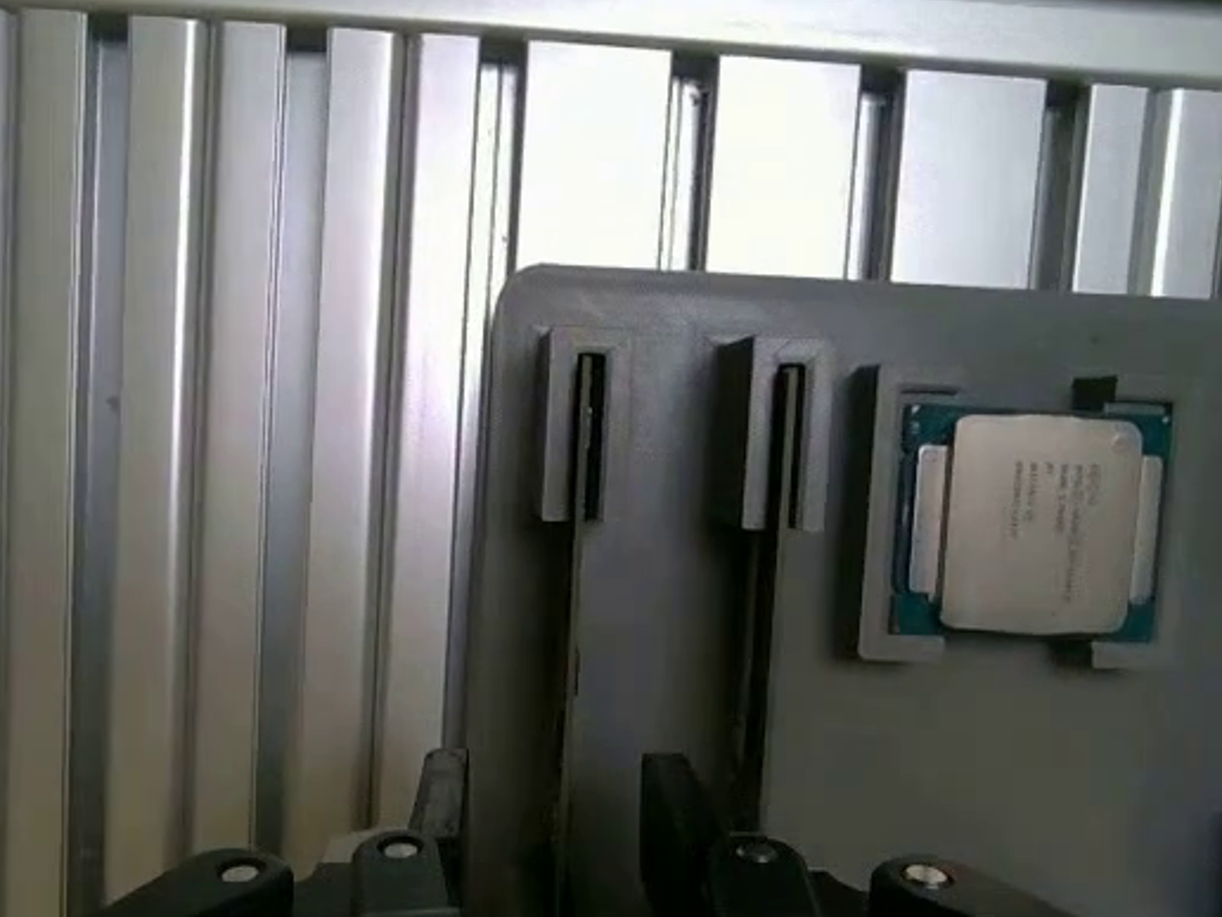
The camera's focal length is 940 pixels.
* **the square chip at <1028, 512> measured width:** 0.051 m.
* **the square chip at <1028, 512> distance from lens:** 0.177 m.
